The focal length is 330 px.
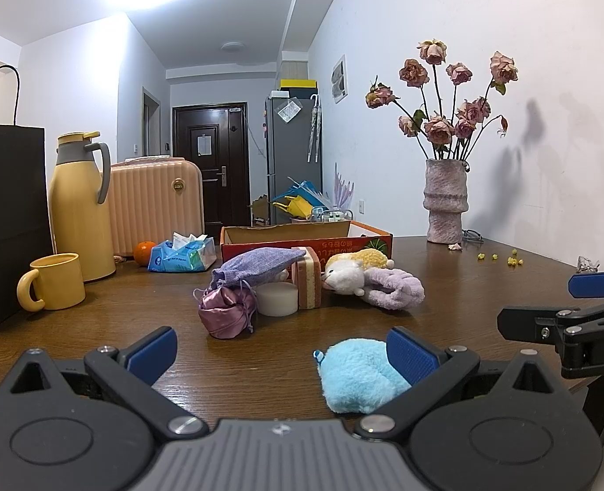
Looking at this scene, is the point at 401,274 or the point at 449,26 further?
the point at 449,26

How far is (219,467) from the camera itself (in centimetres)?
4.6

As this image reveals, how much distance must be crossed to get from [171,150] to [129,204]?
4.494 meters

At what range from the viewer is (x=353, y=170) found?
244.3cm

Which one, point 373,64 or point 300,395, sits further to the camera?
point 373,64

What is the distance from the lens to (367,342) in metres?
0.287

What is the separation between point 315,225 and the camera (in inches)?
32.79

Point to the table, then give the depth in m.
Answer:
(267, 363), 0.324 m

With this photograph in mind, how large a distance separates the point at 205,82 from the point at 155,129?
1276mm

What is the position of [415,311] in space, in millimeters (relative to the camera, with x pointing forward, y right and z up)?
(448, 164, -94)

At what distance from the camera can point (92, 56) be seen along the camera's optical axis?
233.1 centimetres

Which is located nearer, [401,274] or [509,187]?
[401,274]

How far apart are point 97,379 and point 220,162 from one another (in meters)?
5.180

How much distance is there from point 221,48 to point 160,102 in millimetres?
1143

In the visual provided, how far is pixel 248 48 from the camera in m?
3.807

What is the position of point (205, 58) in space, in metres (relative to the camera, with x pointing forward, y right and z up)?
(4.020, -1.349, 2.681)

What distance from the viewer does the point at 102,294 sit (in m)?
0.513

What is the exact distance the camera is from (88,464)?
38 millimetres
